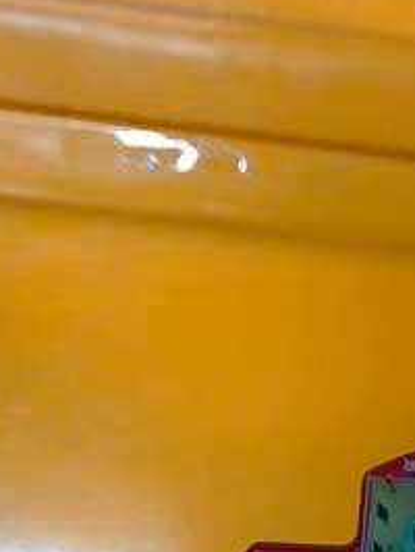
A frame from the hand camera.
**From the camera's point of view, which is nearer: point x=148, y=256 or point x=100, y=202?**
Point x=100, y=202 is nearer.

**I need to know: is point x=374, y=32 nearer the camera than point x=227, y=92 is? True or false?**
false

**farther from camera: point x=162, y=57 or point x=216, y=318?**
Point x=216, y=318, it's more distant.

**What's the depth of point x=65, y=252 in this frame (centimeters)?**
The camera is 21.6 cm from point x=65, y=252.

**What's the 3D distance point x=216, y=318 to point x=148, y=256 (centimeters)?**
approx 2.4 cm

